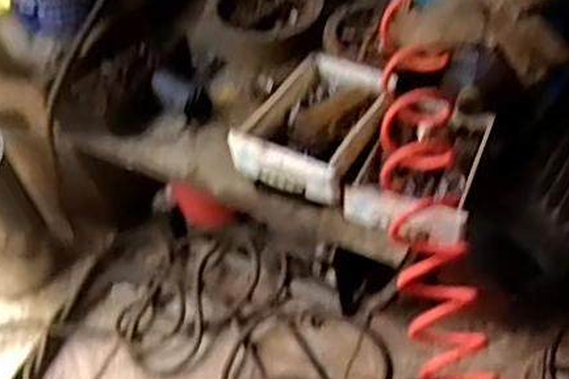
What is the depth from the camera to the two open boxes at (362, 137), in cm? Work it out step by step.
Edges: (228, 133), (465, 229)
True size across the line of sight ≈ 27.5 cm
Size in pixels = √((465 − 228)² + (229 − 133)²) = 256 px
Focal length ≈ 730 px
Distance = focal length × true size ÷ size in pixels = 730 × 27.5 ÷ 256 = 78.4 cm
